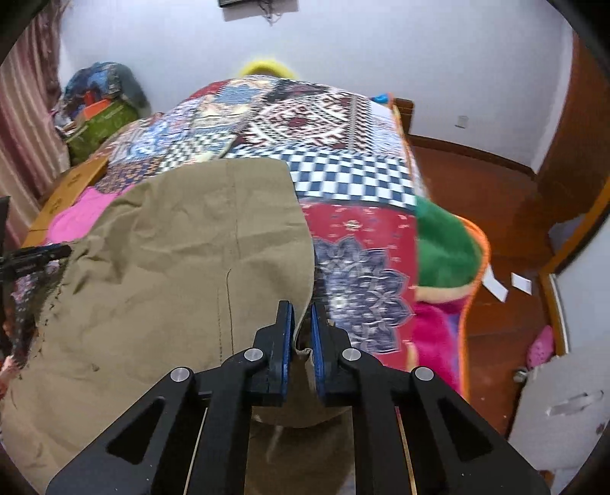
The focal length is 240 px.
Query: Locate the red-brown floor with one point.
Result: 491,213
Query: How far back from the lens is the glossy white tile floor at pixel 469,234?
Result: I can't spot any glossy white tile floor.
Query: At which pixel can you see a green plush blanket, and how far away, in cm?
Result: 445,244, 20.8 cm
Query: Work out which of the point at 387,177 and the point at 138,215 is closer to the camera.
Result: The point at 138,215 is the nearer one.
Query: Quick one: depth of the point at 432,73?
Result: Close to 89.7 cm.
